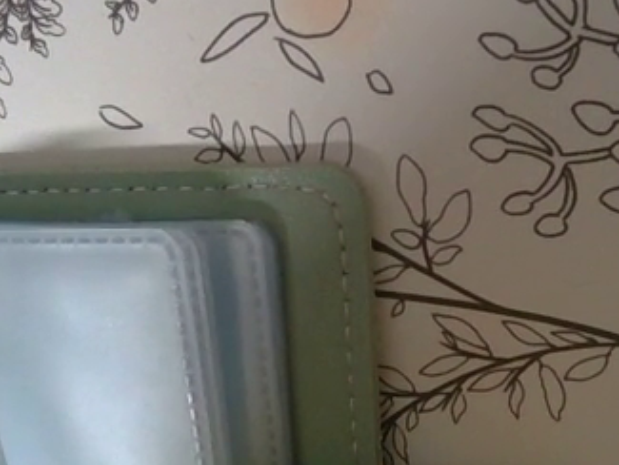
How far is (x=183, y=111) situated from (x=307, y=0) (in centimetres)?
2.0

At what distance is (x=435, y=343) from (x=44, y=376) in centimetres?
5.0

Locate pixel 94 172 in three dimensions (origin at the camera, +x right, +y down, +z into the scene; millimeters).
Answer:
(-27, -7, 94)

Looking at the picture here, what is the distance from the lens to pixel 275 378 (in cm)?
9.0

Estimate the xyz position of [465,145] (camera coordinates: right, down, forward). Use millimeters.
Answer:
(17, -9, 79)

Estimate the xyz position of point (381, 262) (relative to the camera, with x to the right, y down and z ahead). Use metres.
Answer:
(0.008, 0.003, 0.086)

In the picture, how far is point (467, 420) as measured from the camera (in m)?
0.088

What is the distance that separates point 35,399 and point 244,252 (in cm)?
3.7

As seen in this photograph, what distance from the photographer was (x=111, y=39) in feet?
0.290

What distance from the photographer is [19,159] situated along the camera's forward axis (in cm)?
9.7

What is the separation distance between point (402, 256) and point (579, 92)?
0.026m

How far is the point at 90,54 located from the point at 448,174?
45mm

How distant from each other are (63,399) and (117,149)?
3.3 centimetres

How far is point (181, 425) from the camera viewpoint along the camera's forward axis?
0.307 feet

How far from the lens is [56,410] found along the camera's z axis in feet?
0.323

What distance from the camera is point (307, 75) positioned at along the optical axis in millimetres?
83

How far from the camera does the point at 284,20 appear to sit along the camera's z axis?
3.21 inches

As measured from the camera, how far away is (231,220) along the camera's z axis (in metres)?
0.087
